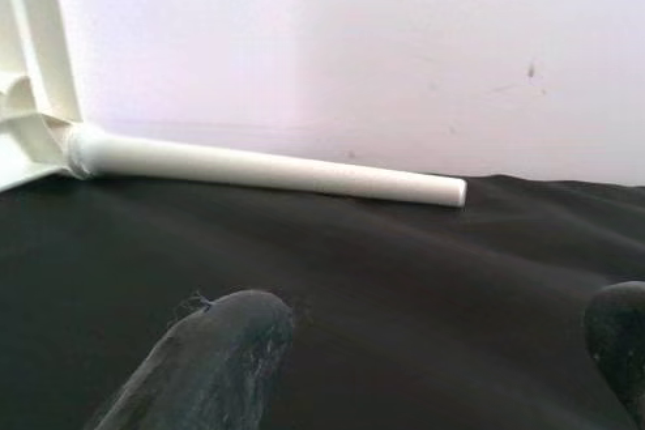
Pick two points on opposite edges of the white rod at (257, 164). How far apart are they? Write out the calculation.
Physical span: about 37.1 cm
Edges: (70, 150), (463, 181)
Apparent span = sqrt((463 - 70)^2 + (181 - 150)^2) = 394 px
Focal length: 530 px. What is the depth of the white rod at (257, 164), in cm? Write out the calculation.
Distance = focal length * physical span / apparent span = 530 * 37.1 / 394 = 49.9 cm
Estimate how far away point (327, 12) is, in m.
0.563
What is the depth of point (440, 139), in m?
0.612
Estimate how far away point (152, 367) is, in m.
0.067
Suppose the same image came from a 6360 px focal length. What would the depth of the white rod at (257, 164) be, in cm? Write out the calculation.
Distance = focal length * physical span / apparent span = 6360 * 37.1 / 394 = 598.9 cm
